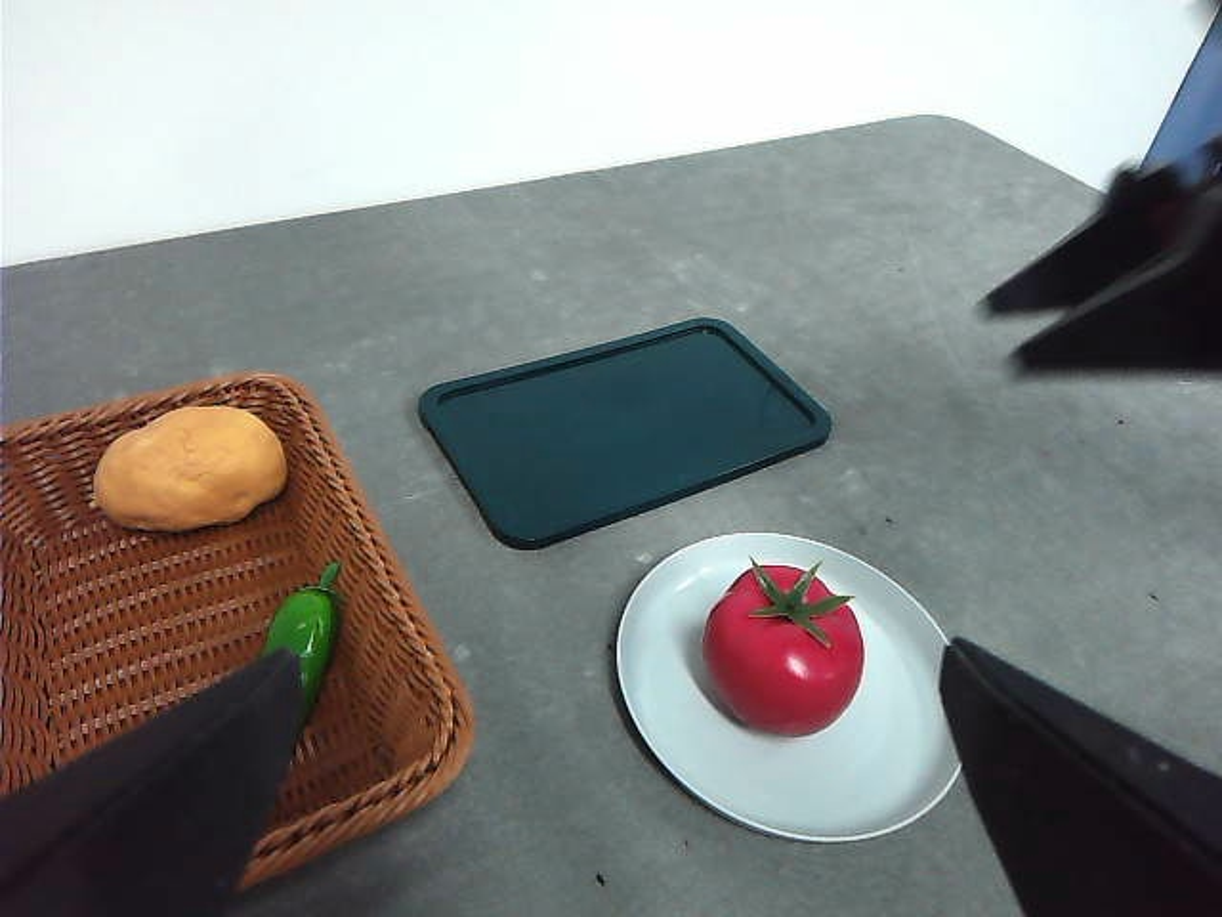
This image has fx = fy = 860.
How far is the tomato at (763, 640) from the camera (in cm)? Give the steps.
True size ≈ 7.8 cm
Edges: (711, 609), (852, 694)
Apparent size = √((852 − 711)² + (694 − 609)²) = 165 px
Depth = focal length × true size ÷ apparent size = 860 × 7.8 ÷ 165 = 40.7 cm
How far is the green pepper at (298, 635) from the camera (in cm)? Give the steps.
True size ≈ 3.2 cm
Edges: (268, 627), (335, 645)
Apparent size = √((335 − 268)² + (645 − 627)²) = 69 px
Depth = focal length × true size ÷ apparent size = 860 × 3.2 ÷ 69 = 39.9 cm
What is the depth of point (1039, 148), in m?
1.315
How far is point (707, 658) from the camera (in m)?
0.439
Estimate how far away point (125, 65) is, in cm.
64.3
